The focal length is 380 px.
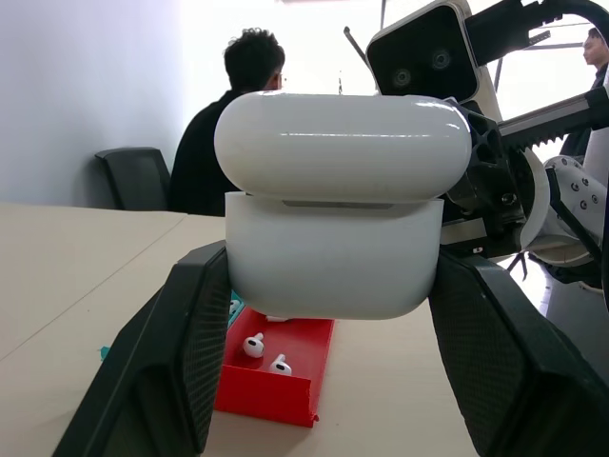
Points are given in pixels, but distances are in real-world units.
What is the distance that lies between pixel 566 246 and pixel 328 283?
209mm

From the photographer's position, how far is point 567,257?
0.235 meters

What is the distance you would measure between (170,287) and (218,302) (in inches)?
0.50

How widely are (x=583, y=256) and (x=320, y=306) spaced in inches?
8.70

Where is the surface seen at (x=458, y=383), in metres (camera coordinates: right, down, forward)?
(0.032, 0.032, 0.078)

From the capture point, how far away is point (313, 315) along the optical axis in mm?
91

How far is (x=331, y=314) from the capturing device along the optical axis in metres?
0.090

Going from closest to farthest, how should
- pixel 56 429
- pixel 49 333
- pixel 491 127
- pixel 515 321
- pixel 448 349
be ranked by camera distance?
pixel 515 321 < pixel 448 349 < pixel 491 127 < pixel 56 429 < pixel 49 333

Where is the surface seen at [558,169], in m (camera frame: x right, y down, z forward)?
(0.136, -0.032, 0.199)

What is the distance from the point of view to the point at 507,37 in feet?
0.477

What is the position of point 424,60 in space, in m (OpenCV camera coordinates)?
(0.051, -0.071, 0.157)

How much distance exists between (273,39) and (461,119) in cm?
111.4

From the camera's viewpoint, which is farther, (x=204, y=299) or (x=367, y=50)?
(x=367, y=50)

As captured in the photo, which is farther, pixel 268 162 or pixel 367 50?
pixel 367 50

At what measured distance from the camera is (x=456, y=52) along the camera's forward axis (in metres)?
0.152

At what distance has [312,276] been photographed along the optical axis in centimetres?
8.6

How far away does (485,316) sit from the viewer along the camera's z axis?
0.068 m

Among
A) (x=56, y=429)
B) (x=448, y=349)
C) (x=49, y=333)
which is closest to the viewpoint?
(x=448, y=349)

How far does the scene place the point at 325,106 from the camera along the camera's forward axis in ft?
0.250

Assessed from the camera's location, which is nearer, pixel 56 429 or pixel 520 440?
pixel 520 440

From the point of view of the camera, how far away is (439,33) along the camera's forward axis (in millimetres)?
152

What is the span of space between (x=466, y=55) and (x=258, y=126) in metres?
0.118
